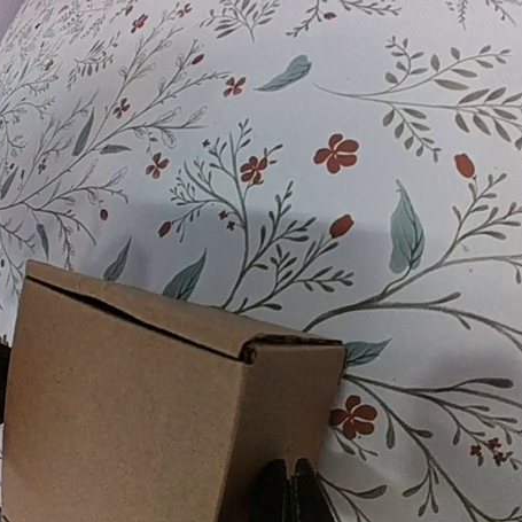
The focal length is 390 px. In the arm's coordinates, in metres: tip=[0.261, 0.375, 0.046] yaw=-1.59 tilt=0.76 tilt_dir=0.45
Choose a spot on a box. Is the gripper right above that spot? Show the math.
Box: pixel (150, 406)
Where the gripper would land: (288, 474)
Error right in the image ≈ -0.023 m
Error up in the image ≈ 0.021 m
Image right, in the arm's axes = (cos(yaw), sin(yaw)) = (cos(-1.59), sin(-1.59)) = (-0.019, -1.000)
Image up, in the arm's axes = (-sin(yaw), cos(yaw)) = (1.000, -0.019)
Move = error right × image right + error up × image up = -0.023 × (-0.019, -1.000) + 0.021 × (1.000, -0.019) = (0.021, 0.023) m
Target = tip + move = (0.261, 0.375) + (0.021, 0.023) = (0.282, 0.398) m
Distance to move = √(0.021² + 0.023²) = 0.031 m
Lined up (within 0.02 m)? 0.031 ≥ 0.02, so no
